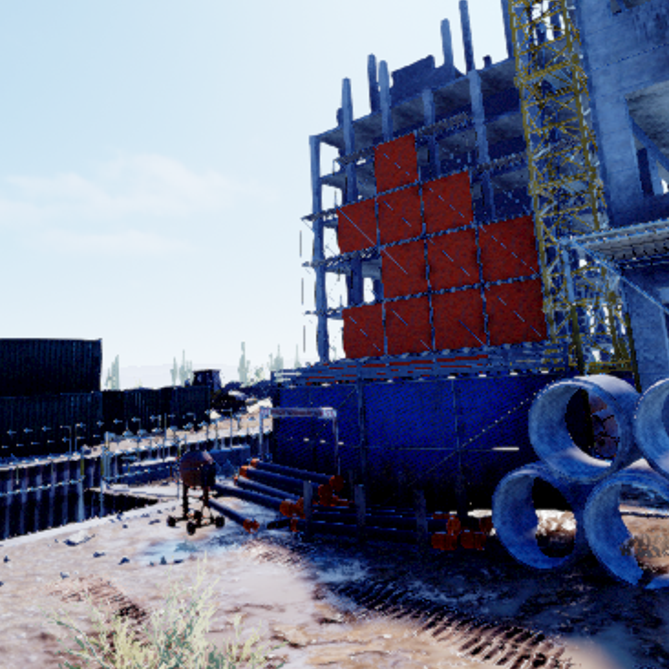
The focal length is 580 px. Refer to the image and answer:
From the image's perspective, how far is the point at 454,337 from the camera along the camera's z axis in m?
38.5

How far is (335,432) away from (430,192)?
3137 cm

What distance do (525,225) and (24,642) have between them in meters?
33.7

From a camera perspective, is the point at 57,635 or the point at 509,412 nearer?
the point at 57,635

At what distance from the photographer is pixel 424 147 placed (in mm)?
43118

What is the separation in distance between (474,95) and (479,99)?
49 centimetres

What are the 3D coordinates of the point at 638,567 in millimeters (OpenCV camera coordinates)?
(3563, 2639, 7077)

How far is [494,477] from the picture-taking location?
31.2ft

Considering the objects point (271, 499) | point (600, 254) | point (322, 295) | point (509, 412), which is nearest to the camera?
point (509, 412)

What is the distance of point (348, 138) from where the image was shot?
47.4m

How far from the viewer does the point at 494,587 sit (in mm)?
7380

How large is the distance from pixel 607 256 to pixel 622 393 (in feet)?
13.3

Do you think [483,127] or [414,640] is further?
[483,127]

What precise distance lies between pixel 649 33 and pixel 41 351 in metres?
28.0

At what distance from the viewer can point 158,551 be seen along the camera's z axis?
32.6ft

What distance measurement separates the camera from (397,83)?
53.8 meters

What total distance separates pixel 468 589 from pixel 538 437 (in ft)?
6.47

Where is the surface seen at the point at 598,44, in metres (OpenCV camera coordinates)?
(5.62, -6.15, 11.30)

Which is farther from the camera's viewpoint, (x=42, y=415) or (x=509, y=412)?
(x=42, y=415)

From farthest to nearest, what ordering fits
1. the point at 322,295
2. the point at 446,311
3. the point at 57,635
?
the point at 322,295 > the point at 446,311 > the point at 57,635

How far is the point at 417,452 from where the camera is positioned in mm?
10451

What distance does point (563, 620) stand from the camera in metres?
6.35

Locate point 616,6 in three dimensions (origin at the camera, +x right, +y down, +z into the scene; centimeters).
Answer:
(760, -880, 1410)
